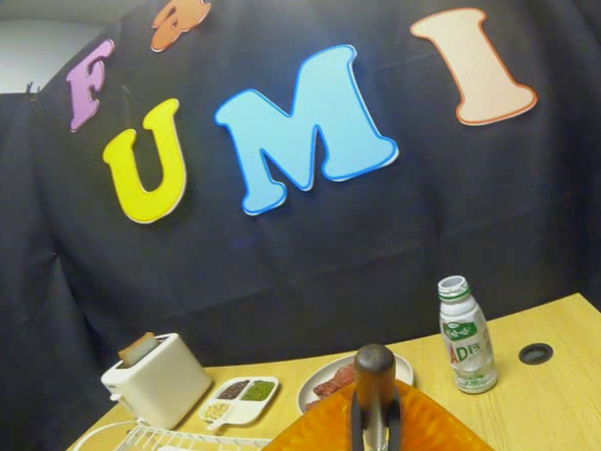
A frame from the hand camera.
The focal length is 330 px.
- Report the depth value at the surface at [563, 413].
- Somewhere near 9.1 inches.
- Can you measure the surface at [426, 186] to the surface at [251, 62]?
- Somewhere around 20.3 inches.
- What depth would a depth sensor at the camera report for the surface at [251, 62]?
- The surface at [251, 62] sits about 27.2 inches away.
